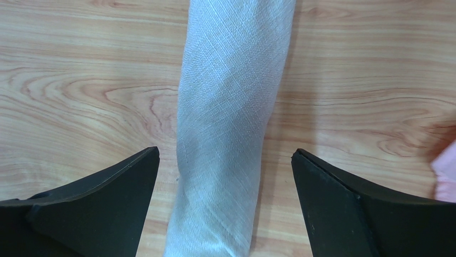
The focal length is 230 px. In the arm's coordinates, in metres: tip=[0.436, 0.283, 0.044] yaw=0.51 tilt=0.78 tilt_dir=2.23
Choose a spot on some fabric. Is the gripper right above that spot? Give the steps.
Fabric: at (232, 83)
Spot straight below the gripper: (224, 154)
Offset right in the image ≈ 0.007 m
Offset up in the image ≈ 0.044 m
Image right, in the arm's axes = (cos(yaw), sin(yaw)) = (cos(0.51), sin(0.51)) = (0.873, 0.488)
Image up, in the arm's axes = (-sin(yaw), cos(yaw)) = (-0.488, 0.873)
Move = offset right · image right + offset up · image up = 0.007 · (0.873, 0.488) + 0.044 · (-0.488, 0.873) = (-0.015, 0.042) m
New position = tip + move = (0.436, 0.283) + (-0.015, 0.042) = (0.421, 0.325) m
Distance to move = √((-0.015)² + 0.042²) = 0.045 m
Lined up (within 0.02 m)? 0.045 ≥ 0.02, so no
